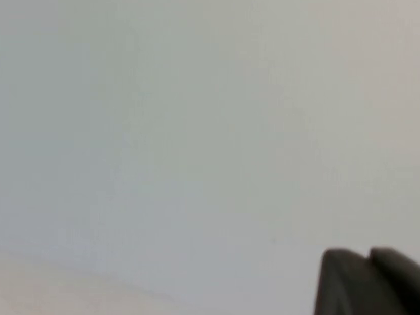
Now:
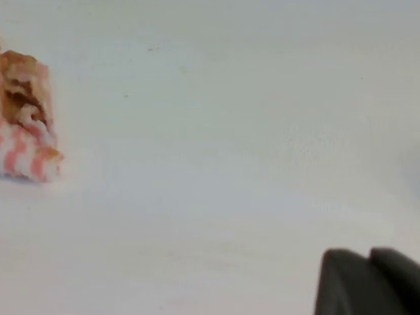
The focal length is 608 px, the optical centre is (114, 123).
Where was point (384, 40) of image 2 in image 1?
out of view
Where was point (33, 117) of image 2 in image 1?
out of view
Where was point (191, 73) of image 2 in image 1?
out of view
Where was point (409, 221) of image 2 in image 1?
out of view
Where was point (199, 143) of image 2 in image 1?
out of view
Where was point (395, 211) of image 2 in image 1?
out of view
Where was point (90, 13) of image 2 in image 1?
out of view
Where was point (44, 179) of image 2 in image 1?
out of view
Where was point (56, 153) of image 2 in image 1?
out of view
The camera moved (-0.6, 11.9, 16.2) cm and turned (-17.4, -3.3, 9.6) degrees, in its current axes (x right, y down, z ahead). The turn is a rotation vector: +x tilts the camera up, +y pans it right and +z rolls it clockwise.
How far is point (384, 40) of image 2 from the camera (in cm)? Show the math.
In image 1: out of view, so can't triangulate
Depth ≈ 50.5 cm
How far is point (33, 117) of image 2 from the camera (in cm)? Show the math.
In image 1: out of view, so can't triangulate
Depth ≈ 35.5 cm
